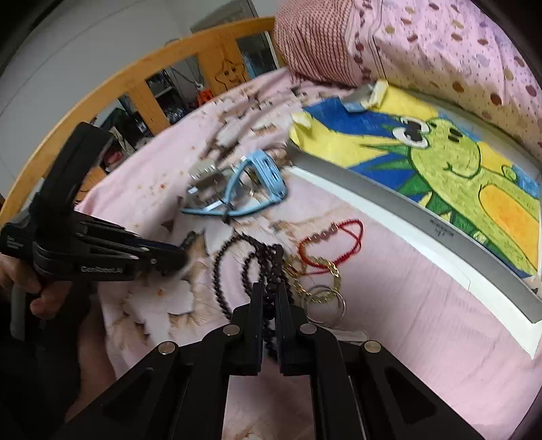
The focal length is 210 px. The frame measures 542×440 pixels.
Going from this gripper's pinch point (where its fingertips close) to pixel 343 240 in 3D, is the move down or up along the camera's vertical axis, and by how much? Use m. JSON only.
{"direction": "up", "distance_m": 0.032}

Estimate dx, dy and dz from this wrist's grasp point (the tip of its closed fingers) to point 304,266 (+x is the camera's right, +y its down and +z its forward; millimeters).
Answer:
(28, -12, 31)

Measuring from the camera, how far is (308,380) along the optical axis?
0.111 metres

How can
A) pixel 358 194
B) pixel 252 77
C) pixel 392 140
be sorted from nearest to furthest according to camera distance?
1. pixel 358 194
2. pixel 392 140
3. pixel 252 77

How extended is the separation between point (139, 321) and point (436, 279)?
0.266m

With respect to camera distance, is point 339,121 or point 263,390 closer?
point 263,390

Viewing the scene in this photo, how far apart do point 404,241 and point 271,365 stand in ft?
0.463

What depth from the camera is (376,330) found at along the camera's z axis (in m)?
0.117

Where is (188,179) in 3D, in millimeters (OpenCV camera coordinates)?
(-105, -75, 256)

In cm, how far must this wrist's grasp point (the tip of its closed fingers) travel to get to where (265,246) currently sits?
5.5

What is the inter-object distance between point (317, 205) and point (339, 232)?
0.037 m

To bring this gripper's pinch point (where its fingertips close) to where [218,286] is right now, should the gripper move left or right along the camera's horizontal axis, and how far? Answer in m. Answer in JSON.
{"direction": "left", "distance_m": 0.042}

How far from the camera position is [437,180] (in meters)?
0.161

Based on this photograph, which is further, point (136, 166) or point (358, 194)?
point (136, 166)

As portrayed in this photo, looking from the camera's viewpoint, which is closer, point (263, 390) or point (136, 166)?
point (263, 390)

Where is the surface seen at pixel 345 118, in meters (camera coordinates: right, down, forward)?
(0.111, -0.169, 0.250)

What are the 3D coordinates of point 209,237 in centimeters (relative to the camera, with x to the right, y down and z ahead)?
(-5.9, 0.2, 20.5)

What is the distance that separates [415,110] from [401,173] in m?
0.166

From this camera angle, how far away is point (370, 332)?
11.8 cm

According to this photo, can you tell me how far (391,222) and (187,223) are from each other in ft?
0.691

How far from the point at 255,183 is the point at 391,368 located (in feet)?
0.720

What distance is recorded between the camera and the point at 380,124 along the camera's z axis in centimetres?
23.3

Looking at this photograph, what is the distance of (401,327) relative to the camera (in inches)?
4.40

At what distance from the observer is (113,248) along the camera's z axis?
0.130 m

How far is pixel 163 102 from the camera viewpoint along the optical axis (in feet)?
4.634

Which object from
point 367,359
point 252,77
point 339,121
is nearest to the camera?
point 367,359

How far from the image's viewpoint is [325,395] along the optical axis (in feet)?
0.146
